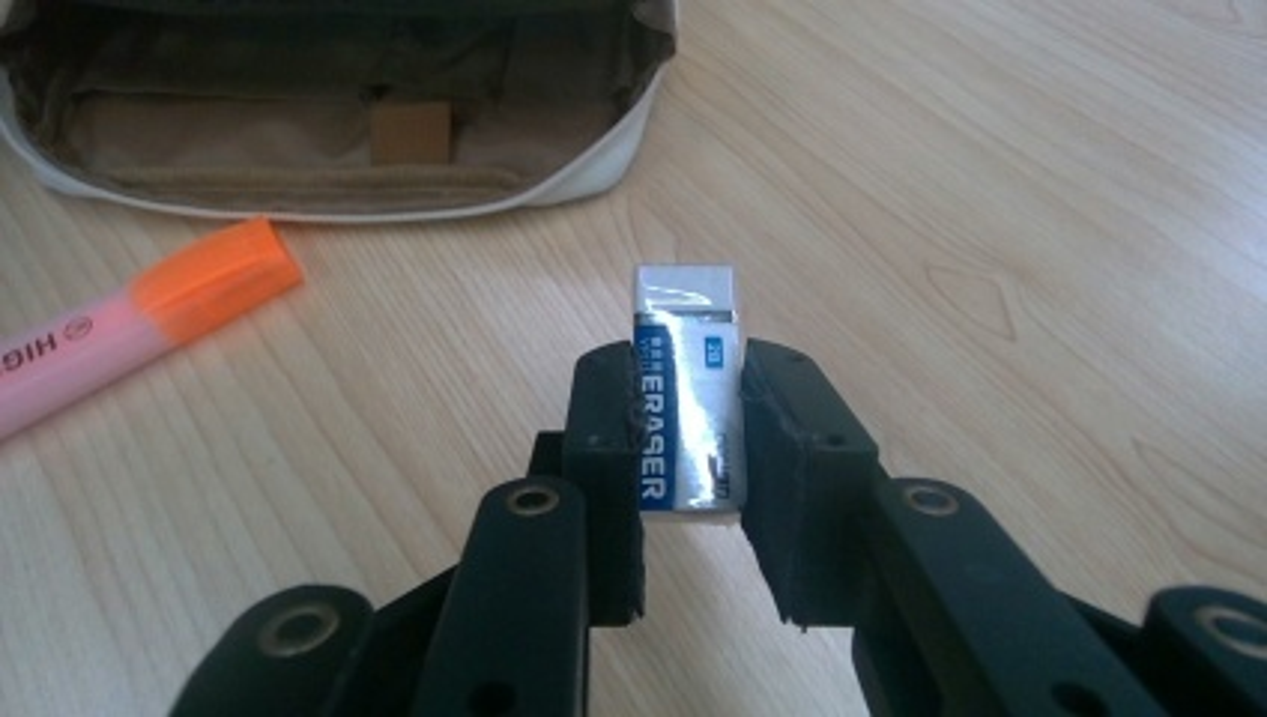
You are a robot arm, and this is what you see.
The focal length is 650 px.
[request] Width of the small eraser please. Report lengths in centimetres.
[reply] Roughly 1.3 cm.
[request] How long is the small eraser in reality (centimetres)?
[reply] Estimated 3.5 cm.
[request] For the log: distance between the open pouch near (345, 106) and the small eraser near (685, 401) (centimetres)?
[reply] They're about 18.9 cm apart.
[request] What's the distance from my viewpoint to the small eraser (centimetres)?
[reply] Around 8.9 cm.
